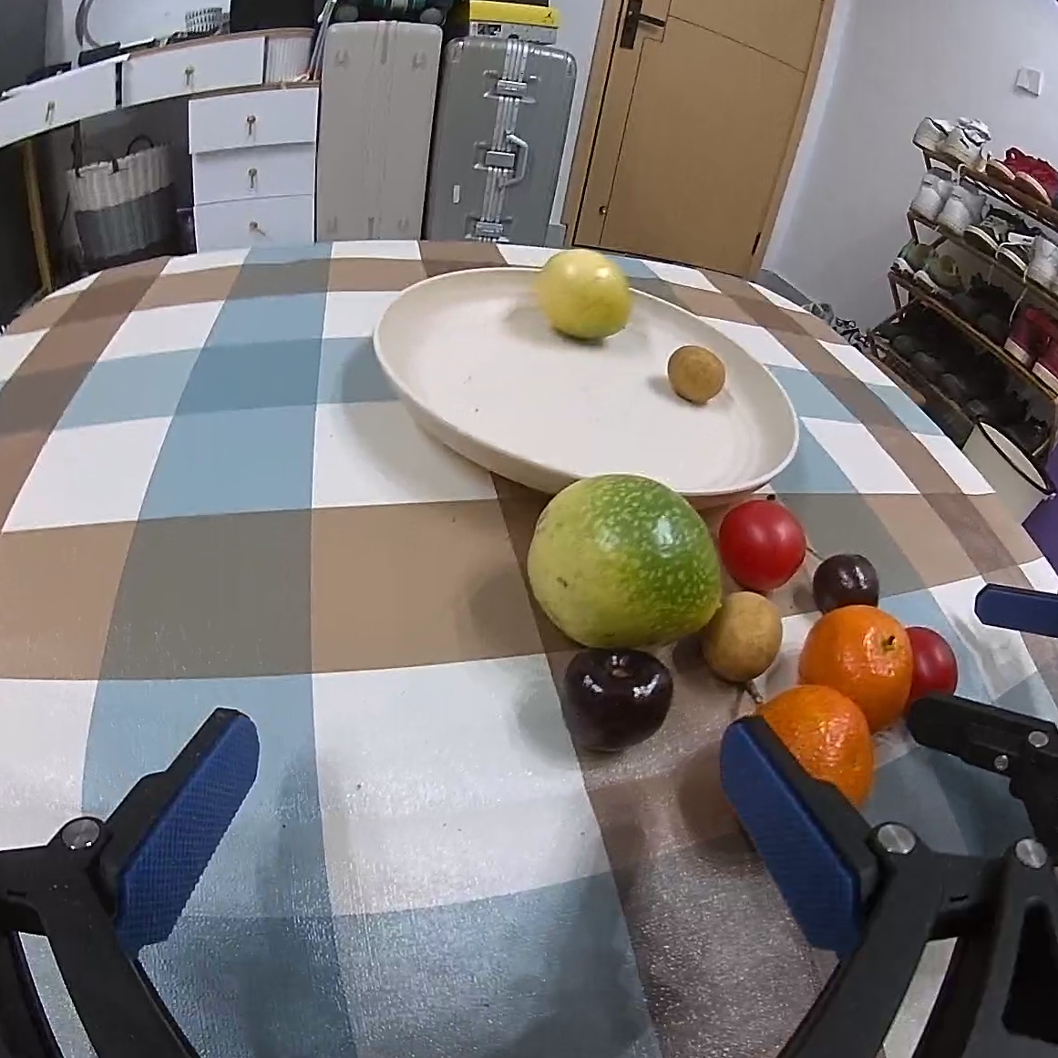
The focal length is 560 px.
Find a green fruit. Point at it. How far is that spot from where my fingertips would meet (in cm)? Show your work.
Where the fingertips would meet: pixel (484, 700), depth: about 13.1 cm
Green fruit: pixel (620, 560), depth: about 13.0 cm
Ahead = object depth - fingertip depth = 13.0 - 13.1 = -0.1 cm
Right of the fingertips: about 3.2 cm
Down from the fingertips: about -3.3 cm
Total distance = sqrt(ahead^2 + right^2 + down^2) = sqrt((-0.1)^2 + 3.2^2 + (-3.3)^2) = 4.6 cm
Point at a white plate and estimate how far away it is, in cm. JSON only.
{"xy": [544, 408], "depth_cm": 23.8}
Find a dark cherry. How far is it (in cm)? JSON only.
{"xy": [615, 692], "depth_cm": 12.5}
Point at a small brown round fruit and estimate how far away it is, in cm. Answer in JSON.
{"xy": [695, 375], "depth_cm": 24.8}
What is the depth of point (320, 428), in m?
0.215
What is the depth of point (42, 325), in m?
0.265
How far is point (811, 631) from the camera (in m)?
0.150
